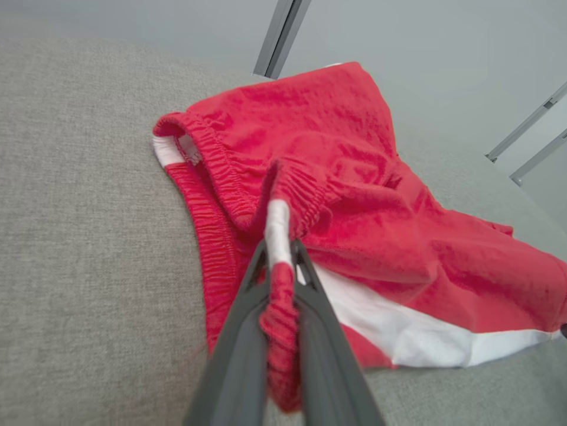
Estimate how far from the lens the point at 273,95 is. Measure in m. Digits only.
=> 0.227
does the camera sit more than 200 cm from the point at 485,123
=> No.
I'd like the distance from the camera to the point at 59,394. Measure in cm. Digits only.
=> 9.2
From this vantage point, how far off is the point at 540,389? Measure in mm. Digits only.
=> 204
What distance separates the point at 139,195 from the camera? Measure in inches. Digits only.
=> 6.1
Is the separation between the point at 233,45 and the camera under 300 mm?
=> No.
